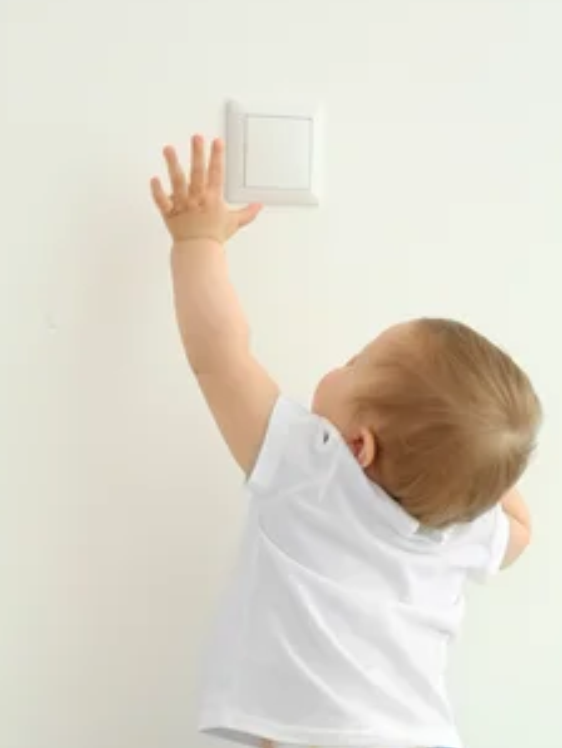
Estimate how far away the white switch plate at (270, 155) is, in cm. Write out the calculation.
Opposite edges: (270, 111), (270, 206)
Actual size ≈ 8.6 cm
Apparent size = 206 − 111 = 95 px
Focal length ≈ 1720 px
Depth = focal length × actual size ÷ apparent size = 1720 × 8.6 ÷ 95 = 155.7 cm
